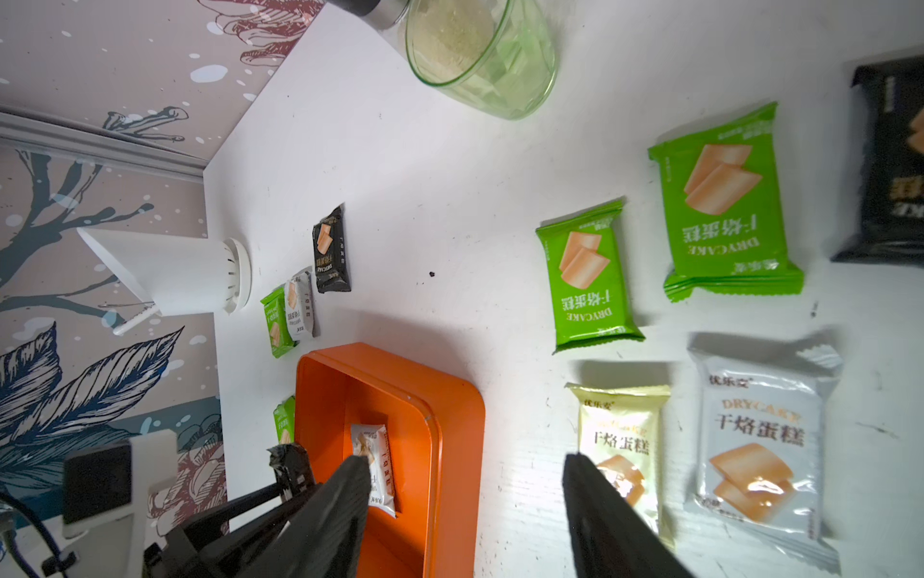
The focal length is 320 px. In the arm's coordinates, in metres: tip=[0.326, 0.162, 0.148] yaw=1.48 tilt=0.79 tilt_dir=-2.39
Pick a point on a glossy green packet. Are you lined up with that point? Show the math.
Glossy green packet: at (720, 187)
Where the gripper would land, going straight down: (595, 379)
Gap right in the image ≈ 0.062 m
Gap up in the image ≈ 0.098 m
Image right, in the arm's axes = (cos(yaw), sin(yaw)) = (cos(1.48), sin(1.48)) = (0.091, 0.996)
Image up, in the arm's axes = (-sin(yaw), cos(yaw)) = (-0.996, 0.091)
Move = gap right × image right + gap up × image up = 0.062 × (0.091, 0.996) + 0.098 × (-0.996, 0.091) = (-0.092, 0.071) m
Target = tip + move = (0.326, 0.162) + (-0.092, 0.071) = (0.234, 0.233) m
Distance to move = √((-0.092)² + 0.071²) = 0.116 m
Lined up (within 0.02 m)? 0.116 ≥ 0.02, so no
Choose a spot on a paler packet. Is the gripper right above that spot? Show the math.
Paler packet: at (617, 414)
Where the gripper would land, going straight down: (595, 379)
Gap right in the image ≈ 0.015 m
Gap up in the image ≈ -0.014 m
Image right, in the arm's axes = (cos(yaw), sin(yaw)) = (cos(1.48), sin(1.48)) = (0.091, 0.996)
Image up, in the arm's axes = (-sin(yaw), cos(yaw)) = (-0.996, 0.091)
Move = gap right × image right + gap up × image up = 0.015 × (0.091, 0.996) + (-0.014) × (-0.996, 0.091) = (0.015, 0.014) m
Target = tip + move = (0.326, 0.162) + (0.015, 0.014) = (0.341, 0.176) m
Distance to move = √(0.015² + 0.014²) = 0.021 m
Lined up (within 0.02 m)? 0.021 ≥ 0.02, so no
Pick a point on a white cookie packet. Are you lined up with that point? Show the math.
White cookie packet: at (762, 418)
Where the gripper would land, going straight down: (595, 379)
Gap right in the image ≈ 0.077 m
Gap up in the image ≈ -0.003 m
Image right, in the arm's axes = (cos(yaw), sin(yaw)) = (cos(1.48), sin(1.48)) = (0.091, 0.996)
Image up, in the arm's axes = (-sin(yaw), cos(yaw)) = (-0.996, 0.091)
Move = gap right × image right + gap up × image up = 0.077 × (0.091, 0.996) + (-0.003) × (-0.996, 0.091) = (0.010, 0.076) m
Target = tip + move = (0.326, 0.162) + (0.010, 0.076) = (0.336, 0.238) m
Distance to move = √(0.010² + 0.076²) = 0.077 m
Lined up (within 0.02 m)? 0.077 ≥ 0.02, so no
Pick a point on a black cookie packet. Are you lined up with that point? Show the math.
Black cookie packet: at (332, 275)
Where the gripper would land, going straight down: (595, 379)
Gap right in the image ≈ -0.275 m
Gap up in the image ≈ 0.069 m
Image right, in the arm's axes = (cos(yaw), sin(yaw)) = (cos(1.48), sin(1.48)) = (0.091, 0.996)
Image up, in the arm's axes = (-sin(yaw), cos(yaw)) = (-0.996, 0.091)
Move = gap right × image right + gap up × image up = -0.275 × (0.091, 0.996) + 0.069 × (-0.996, 0.091) = (-0.094, -0.268) m
Target = tip + move = (0.326, 0.162) + (-0.094, -0.268) = (0.232, -0.106) m
Distance to move = √((-0.094)² + (-0.268)²) = 0.284 m
Lined up (within 0.02 m)? 0.284 ≥ 0.02, so no
